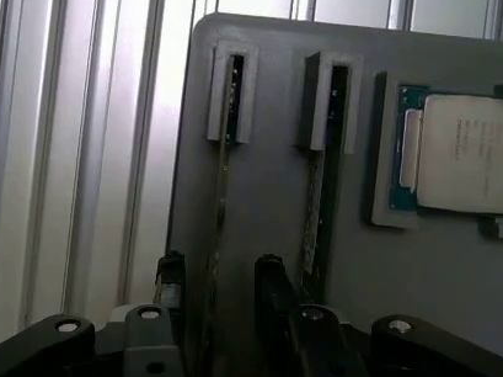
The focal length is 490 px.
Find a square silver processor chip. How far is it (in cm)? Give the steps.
Pixel: (471, 149)
Edges: (466, 211), (476, 97)
Apparent size = √((476 − 466)² + (211 − 97)²) = 114 px
Real size ≈ 4.2 cm
Distance = focal length × real size ÷ apparent size = 490 × 4.2 ÷ 114 = 18.1 cm
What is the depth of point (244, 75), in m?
0.168
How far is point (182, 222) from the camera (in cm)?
19.3
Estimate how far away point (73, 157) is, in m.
0.202
